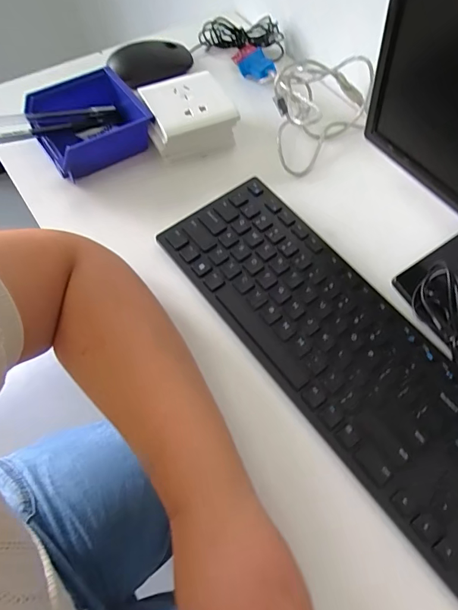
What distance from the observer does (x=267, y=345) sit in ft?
1.155

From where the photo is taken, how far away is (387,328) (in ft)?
1.157

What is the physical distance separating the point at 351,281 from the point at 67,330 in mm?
244

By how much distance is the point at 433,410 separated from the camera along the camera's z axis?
0.324 meters

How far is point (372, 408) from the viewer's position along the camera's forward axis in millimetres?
325

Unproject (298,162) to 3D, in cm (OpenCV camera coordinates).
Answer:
(7.8, -16.0, 46.5)

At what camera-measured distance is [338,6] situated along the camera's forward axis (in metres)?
0.700

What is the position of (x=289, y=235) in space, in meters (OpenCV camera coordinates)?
(0.059, -0.067, 0.401)

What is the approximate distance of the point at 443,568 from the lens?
279 mm

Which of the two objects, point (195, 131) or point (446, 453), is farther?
point (195, 131)

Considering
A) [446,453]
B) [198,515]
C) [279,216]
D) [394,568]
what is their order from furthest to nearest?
[279,216] > [446,453] > [394,568] > [198,515]

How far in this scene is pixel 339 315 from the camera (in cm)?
36.1

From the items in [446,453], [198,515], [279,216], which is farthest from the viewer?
[279,216]

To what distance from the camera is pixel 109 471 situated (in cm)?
48.5

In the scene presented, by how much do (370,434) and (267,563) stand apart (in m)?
0.124

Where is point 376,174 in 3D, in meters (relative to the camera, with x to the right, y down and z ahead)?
(0.160, -0.142, 0.453)

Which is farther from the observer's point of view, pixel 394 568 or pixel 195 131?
pixel 195 131

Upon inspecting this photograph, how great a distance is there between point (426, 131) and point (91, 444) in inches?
22.50

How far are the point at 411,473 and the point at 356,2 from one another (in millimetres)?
750

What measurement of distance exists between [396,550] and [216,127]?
414 mm

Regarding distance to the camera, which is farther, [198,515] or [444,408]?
[444,408]

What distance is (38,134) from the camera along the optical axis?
441 mm

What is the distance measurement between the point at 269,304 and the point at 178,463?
0.523 feet
